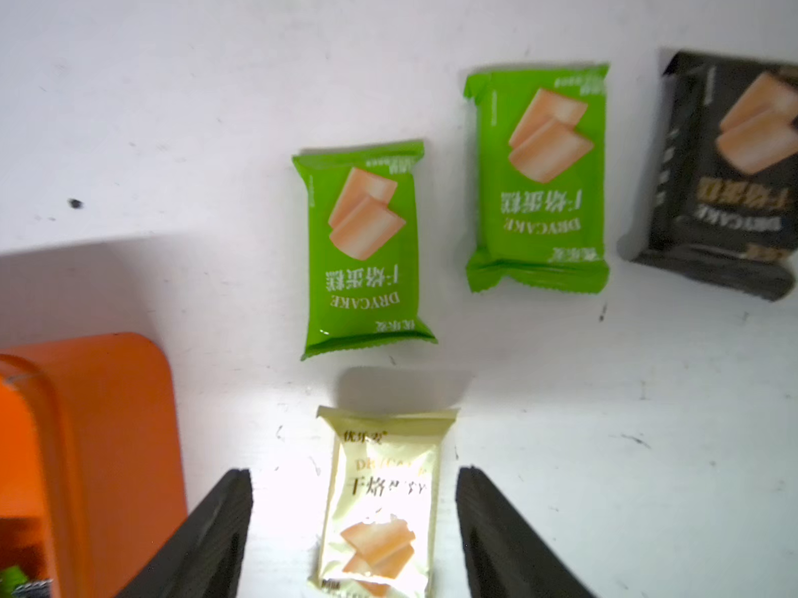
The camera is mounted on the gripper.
Query: Seen from my wrist camera, is the pale yellow packet at (381, 510) above or below my line, and how far?
a: 4.1 cm up b: 4.1 cm down
Result: b: 4.1 cm down
Query: Seen from my wrist camera, is the black cookie packet at (745, 129) above or below my line, and how far?
a: 8.2 cm down b: 8.2 cm up
Result: b: 8.2 cm up
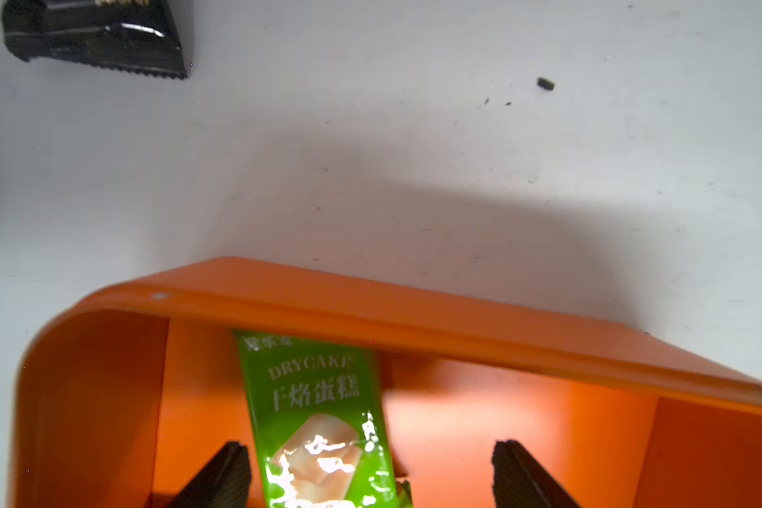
Query: Seen from my wrist camera, is the black cookie packet at (81, 11) above or below my line, and how far?
a: 10.5 cm down b: 10.5 cm up
Result: b: 10.5 cm up
Query: Seen from my wrist camera, is the green packet at (312, 383) above or below my line, and how far?
Result: 0.4 cm up
